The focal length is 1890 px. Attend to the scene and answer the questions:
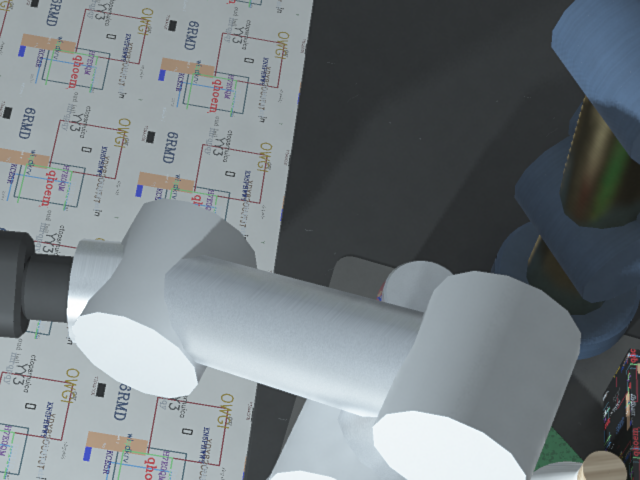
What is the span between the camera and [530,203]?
157.3 cm

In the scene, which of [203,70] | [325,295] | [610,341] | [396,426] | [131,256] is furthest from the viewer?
[203,70]

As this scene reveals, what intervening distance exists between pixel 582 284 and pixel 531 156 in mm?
262

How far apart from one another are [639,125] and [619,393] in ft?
1.094

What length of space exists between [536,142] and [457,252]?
152 mm

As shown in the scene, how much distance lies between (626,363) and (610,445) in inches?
2.91

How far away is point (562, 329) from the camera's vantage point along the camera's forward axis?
1.242m

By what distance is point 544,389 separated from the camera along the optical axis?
1.222 m

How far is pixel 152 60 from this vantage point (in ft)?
8.763

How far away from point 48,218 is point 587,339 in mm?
1062

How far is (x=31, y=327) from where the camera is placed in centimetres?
242.1

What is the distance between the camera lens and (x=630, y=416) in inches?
60.88

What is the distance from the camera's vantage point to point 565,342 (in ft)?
4.085

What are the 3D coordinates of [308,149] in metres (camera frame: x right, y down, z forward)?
(-0.011, -0.083, 1.745)

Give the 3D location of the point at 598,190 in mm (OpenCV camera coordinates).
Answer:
(218, -39, 1479)

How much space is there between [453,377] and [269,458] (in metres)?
0.405

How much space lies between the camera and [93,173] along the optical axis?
2558 millimetres

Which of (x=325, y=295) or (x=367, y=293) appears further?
(x=367, y=293)

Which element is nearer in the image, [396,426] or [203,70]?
[396,426]

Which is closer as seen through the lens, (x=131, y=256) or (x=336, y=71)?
(x=131, y=256)

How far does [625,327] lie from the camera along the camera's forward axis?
1.652 meters

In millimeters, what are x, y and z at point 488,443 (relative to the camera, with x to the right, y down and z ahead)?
(106, 128, 1187)

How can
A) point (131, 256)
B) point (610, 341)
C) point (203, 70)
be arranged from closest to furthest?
1. point (131, 256)
2. point (610, 341)
3. point (203, 70)
